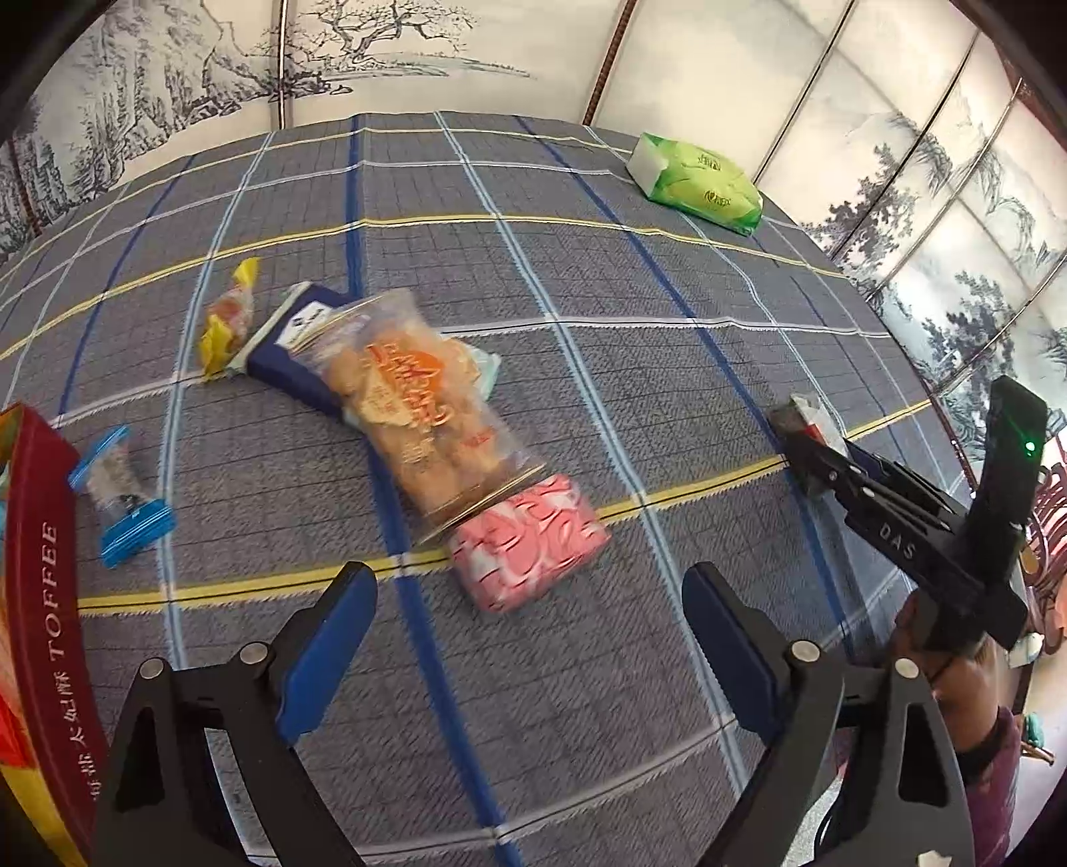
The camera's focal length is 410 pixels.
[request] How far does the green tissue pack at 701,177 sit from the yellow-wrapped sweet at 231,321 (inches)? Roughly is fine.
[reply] Roughly 16 in.
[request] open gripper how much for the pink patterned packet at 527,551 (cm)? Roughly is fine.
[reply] Around 3 cm across.
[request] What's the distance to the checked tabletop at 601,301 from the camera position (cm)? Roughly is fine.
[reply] Roughly 24 cm from the viewpoint.
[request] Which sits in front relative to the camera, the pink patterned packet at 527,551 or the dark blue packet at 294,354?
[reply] The closer one is the pink patterned packet.
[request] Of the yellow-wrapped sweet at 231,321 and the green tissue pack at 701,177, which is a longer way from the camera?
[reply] The green tissue pack is the farther one.
